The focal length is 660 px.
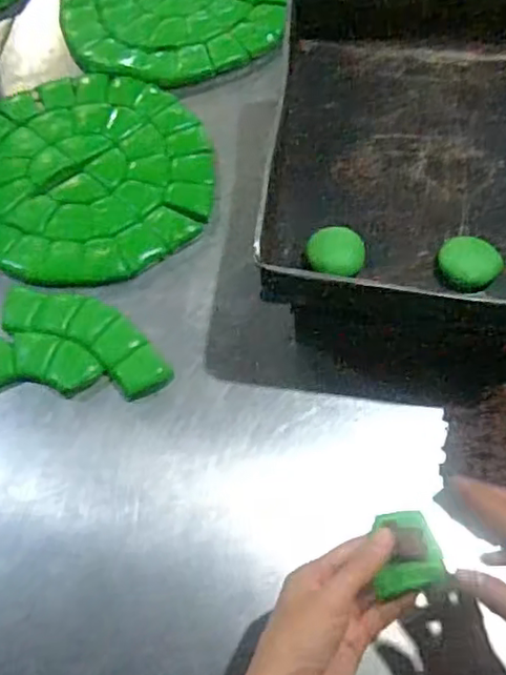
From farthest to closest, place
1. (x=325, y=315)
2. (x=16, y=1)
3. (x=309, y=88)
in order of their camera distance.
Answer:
(x=16, y=1), (x=309, y=88), (x=325, y=315)

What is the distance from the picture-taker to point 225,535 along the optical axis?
57.7 centimetres

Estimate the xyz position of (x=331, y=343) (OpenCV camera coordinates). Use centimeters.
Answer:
(7.6, 0.6, 63.9)

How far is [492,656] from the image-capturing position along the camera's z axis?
1.707 feet

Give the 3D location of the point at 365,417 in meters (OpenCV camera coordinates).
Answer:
(0.108, 0.077, 0.627)

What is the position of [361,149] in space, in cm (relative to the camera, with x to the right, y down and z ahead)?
(11.1, -19.1, 67.6)

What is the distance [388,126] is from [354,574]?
460mm

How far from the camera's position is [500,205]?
2.112ft

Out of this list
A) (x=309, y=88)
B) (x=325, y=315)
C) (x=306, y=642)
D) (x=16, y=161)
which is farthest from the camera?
(x=16, y=161)

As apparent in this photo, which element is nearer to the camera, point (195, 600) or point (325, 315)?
point (195, 600)

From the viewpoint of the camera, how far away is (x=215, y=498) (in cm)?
59.5

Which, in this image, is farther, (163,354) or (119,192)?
(119,192)

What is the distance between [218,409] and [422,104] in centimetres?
38.6

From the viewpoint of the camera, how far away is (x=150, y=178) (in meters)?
0.776

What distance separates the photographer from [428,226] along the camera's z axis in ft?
2.091

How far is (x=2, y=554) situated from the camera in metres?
0.583

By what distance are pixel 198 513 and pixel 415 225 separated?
34.0 cm

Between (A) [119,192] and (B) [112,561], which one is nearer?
(B) [112,561]

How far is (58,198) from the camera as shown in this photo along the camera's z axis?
2.494 ft

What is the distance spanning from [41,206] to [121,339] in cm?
20.1

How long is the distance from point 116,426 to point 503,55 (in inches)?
22.28

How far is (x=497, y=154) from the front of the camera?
2.201ft

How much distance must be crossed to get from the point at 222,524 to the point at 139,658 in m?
0.128
